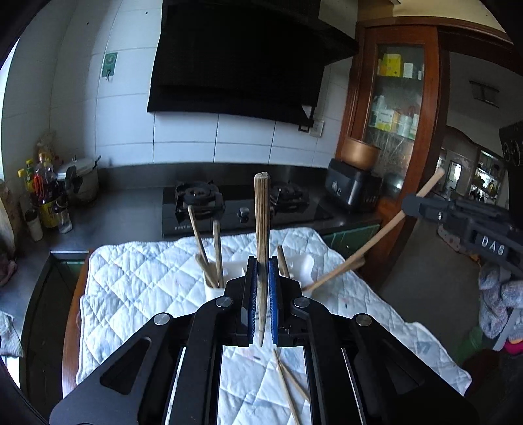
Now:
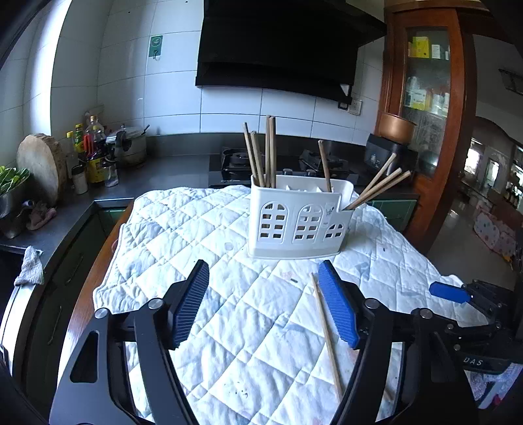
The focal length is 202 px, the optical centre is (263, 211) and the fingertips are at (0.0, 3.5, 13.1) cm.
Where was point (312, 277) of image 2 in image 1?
[274, 352]
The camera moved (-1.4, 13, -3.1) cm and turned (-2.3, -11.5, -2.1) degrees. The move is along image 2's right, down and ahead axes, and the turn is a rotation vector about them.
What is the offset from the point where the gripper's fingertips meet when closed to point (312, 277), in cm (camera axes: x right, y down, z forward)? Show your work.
Same point in image 1: (274, 352)
Lens distortion: too large to triangulate
Depth by eye: about 33.4 cm
Right of the camera: about 8.5 cm
Down from the camera: about 11.6 cm
Offset = (right, down, depth) - fingertips = (8.5, 11.6, 33.4) - (0.0, 3.5, 13.1) = (8.5, 8.1, 20.3) cm
Between the fingers? no
